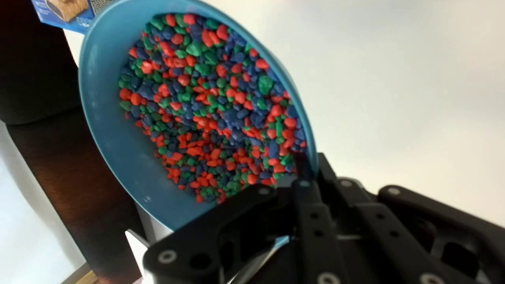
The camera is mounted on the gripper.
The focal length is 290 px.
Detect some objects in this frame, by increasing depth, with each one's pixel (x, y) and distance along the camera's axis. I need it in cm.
- colored gravel stone: [220, 122], 19.6 cm
- dark brown chair: [40, 109], 107.7 cm

